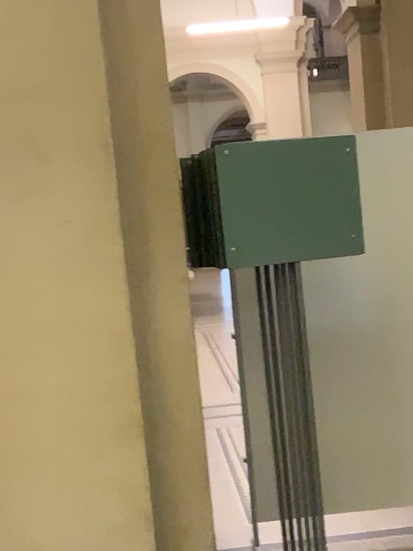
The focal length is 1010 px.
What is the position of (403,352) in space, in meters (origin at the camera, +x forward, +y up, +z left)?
(4.72, -0.37, -0.93)

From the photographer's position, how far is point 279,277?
3.48m

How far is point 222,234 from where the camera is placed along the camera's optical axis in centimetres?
336

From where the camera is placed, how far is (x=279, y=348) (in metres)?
3.52

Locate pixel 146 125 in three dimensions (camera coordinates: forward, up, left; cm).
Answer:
(308, 45, 18)

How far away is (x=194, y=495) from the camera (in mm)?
3168

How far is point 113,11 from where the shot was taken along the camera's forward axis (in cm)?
300

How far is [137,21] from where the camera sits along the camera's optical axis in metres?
3.05

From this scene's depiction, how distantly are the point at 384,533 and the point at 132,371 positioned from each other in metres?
2.16

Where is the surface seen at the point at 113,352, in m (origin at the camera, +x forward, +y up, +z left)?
(2.94, -0.23, 0.27)

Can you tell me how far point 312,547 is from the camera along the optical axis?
12.1 feet

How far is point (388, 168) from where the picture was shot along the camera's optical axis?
15.6 ft

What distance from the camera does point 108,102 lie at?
2974 millimetres
